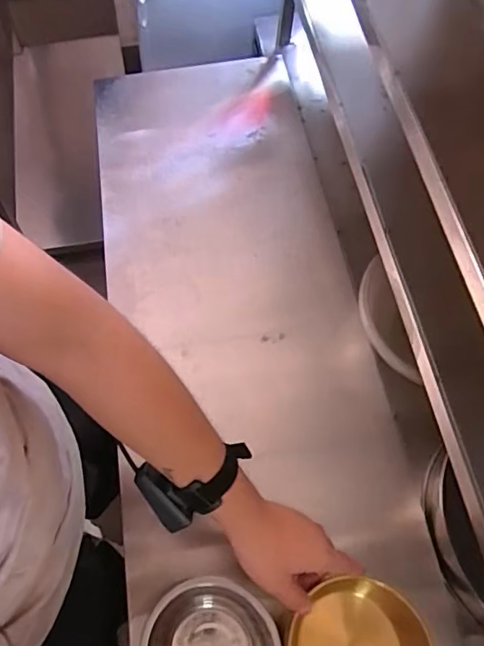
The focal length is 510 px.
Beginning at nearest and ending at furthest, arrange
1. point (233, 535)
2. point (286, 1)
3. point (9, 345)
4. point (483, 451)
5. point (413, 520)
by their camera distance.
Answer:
point (9, 345)
point (233, 535)
point (483, 451)
point (413, 520)
point (286, 1)

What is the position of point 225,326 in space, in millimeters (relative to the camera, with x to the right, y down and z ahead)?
(-31, 7, 836)

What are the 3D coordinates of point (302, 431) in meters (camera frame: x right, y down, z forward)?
(0.094, 0.178, 0.846)

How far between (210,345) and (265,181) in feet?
1.222

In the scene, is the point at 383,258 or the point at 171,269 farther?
the point at 171,269

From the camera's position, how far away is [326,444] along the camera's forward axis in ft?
2.758

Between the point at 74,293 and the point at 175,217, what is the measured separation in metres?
0.618

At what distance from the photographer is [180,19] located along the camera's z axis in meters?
1.237

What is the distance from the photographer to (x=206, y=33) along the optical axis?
4.152ft

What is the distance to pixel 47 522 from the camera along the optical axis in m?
0.405

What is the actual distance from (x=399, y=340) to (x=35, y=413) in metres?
0.529

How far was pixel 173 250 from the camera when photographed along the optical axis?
0.882 m

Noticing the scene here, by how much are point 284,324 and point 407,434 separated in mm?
244

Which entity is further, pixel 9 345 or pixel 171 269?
pixel 171 269

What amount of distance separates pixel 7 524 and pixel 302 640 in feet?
1.417

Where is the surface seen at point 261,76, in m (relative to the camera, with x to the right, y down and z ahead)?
(0.037, -0.529, 1.136)

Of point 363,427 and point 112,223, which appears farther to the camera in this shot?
point 112,223

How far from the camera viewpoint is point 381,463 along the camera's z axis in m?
0.817

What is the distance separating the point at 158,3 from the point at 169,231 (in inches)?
26.03

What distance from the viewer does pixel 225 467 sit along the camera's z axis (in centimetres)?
47.5

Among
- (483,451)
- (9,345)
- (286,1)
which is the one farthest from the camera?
(286,1)

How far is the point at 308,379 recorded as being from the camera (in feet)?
2.707

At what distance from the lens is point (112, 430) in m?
0.434
